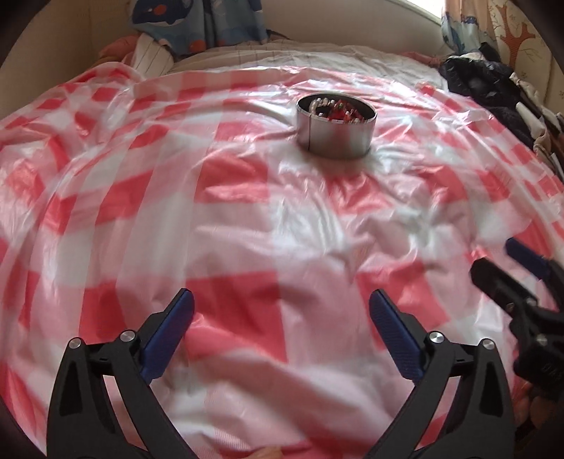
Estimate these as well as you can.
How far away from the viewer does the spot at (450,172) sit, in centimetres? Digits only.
19.1
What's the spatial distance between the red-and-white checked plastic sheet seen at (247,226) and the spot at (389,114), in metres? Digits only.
0.317
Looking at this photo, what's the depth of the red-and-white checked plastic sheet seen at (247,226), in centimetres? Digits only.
14.1
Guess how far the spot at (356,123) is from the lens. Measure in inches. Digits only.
7.4
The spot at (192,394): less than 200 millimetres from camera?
Yes
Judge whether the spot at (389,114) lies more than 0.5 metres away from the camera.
No
